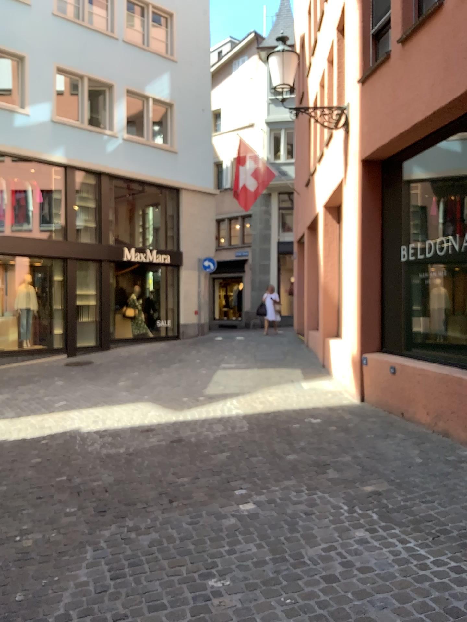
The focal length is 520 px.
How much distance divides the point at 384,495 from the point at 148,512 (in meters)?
1.68

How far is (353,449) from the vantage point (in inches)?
190

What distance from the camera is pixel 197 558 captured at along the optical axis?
296 centimetres

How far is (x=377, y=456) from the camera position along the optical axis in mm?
4566

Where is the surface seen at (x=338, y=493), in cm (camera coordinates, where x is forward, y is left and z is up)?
(381, -76, -134)

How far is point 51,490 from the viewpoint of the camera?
4285mm

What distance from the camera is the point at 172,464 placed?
4.76m

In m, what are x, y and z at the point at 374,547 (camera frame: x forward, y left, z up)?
(2.98, -0.80, -1.36)

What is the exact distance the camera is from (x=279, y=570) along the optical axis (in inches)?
109

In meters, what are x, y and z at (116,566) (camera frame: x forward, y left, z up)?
(2.96, 0.67, -1.46)

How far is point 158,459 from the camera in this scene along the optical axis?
16.2 feet

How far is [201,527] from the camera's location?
133 inches

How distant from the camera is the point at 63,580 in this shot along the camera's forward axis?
2852 millimetres

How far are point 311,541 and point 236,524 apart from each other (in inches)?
21.2
